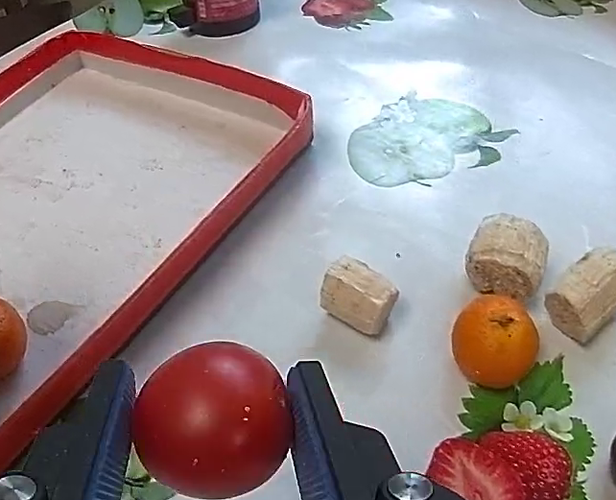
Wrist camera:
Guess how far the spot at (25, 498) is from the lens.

6.9 centimetres

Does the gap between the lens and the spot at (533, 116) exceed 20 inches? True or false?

false

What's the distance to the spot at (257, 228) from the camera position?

28.4 centimetres

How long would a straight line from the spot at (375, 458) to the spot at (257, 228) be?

20.4 centimetres

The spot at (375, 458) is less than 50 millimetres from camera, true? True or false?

false

